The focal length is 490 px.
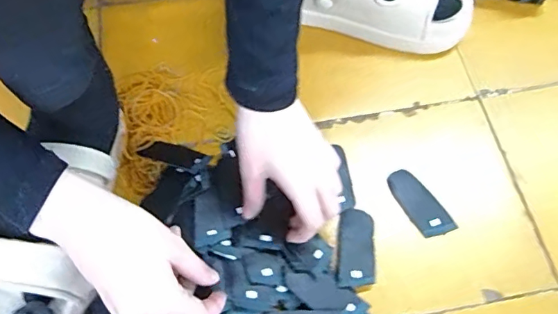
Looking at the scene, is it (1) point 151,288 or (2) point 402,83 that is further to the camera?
(2) point 402,83

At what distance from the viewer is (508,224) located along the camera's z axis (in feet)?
1.57

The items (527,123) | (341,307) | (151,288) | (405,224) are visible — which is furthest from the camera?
(527,123)

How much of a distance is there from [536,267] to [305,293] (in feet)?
0.69

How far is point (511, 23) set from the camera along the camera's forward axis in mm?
576

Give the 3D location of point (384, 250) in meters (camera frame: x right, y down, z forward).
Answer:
(0.097, 0.086, 0.462)

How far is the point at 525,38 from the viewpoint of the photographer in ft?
1.87

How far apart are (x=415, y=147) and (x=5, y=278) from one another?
1.287 feet

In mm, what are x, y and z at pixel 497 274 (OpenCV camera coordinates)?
(194, 104, 455)

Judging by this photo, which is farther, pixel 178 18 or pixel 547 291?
pixel 178 18

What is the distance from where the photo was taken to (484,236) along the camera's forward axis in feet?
1.55

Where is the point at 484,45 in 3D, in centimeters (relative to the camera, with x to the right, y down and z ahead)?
(22.7, -12.4, 56.1)

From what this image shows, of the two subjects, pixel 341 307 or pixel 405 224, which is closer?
pixel 341 307

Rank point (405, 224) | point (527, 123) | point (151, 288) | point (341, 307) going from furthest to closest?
point (527, 123) → point (405, 224) → point (341, 307) → point (151, 288)

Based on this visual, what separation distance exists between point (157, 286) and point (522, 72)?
1.461 feet

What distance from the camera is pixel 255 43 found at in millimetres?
359

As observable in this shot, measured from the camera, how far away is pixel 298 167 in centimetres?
40.9

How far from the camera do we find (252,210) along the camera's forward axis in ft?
1.45

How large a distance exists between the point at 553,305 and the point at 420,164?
0.17 m

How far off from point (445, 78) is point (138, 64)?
1.116 feet

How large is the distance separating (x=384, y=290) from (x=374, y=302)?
0.01 metres

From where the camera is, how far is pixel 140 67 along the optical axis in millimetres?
544

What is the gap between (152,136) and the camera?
0.50 meters
